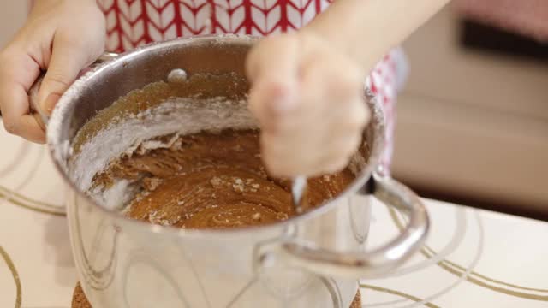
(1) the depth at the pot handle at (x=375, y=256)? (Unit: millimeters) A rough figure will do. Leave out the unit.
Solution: 693
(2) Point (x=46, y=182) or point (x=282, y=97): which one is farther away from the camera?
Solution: point (x=46, y=182)
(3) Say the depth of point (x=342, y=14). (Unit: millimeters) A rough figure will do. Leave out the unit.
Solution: 761
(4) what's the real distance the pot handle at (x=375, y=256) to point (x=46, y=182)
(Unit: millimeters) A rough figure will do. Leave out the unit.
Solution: 396
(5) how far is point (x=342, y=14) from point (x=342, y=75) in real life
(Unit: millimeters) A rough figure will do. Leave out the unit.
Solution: 127
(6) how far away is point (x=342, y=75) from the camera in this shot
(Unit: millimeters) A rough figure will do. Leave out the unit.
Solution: 644
